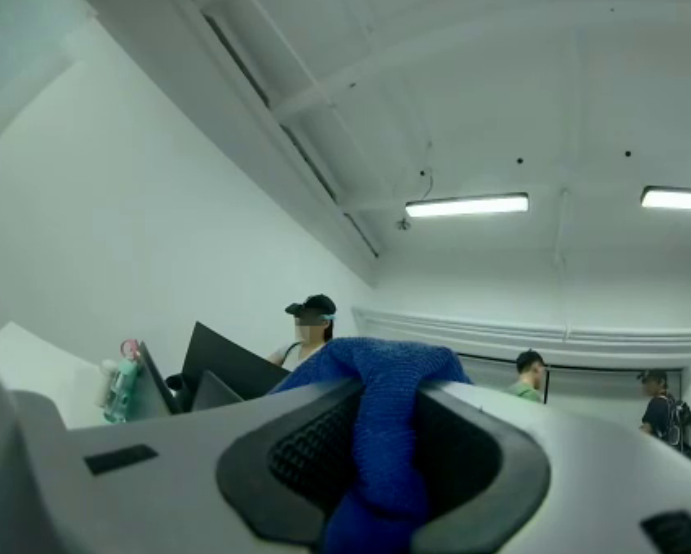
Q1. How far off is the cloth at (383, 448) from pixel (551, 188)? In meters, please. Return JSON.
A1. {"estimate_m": 2.61}

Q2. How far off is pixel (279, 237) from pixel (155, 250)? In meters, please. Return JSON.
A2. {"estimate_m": 1.19}

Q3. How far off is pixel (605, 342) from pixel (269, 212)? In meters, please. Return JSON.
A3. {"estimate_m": 3.74}

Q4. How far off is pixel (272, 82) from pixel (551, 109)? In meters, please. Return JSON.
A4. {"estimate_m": 2.76}

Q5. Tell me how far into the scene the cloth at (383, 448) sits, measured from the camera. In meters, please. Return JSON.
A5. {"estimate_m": 0.09}

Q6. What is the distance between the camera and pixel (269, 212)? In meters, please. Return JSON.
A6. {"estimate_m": 2.45}

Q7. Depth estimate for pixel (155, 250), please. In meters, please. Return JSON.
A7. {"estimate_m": 1.63}

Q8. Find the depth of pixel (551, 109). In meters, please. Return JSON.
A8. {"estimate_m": 1.34}

